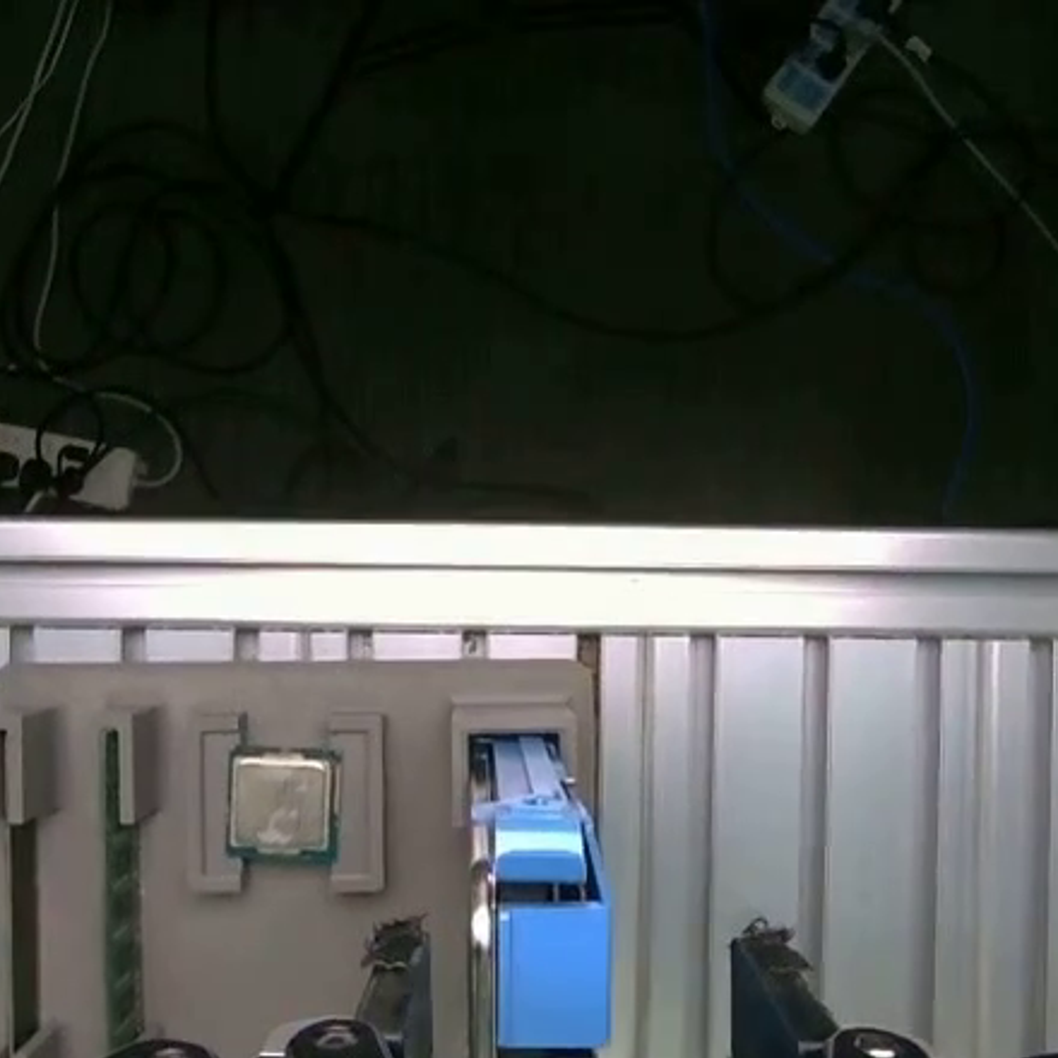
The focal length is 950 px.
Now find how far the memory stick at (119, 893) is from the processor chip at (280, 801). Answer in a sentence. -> The real-world distance between the processor chip and the memory stick is approximately 5.9 centimeters.
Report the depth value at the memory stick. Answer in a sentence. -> The depth of the memory stick is 30.4 centimeters.
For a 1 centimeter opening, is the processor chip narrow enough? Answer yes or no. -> no
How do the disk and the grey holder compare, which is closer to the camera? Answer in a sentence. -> In the depth comparison of the disk and the grey holder, the closer one is the disk.
